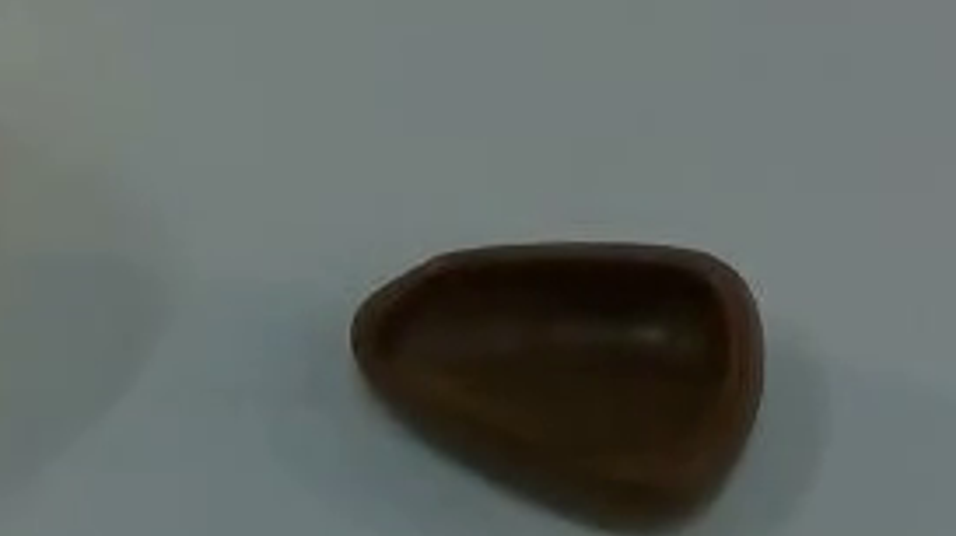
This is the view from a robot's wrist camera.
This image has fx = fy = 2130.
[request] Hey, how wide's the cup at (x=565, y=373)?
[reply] Approx. 88 mm
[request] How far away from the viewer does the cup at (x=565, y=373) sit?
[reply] Approx. 498 mm
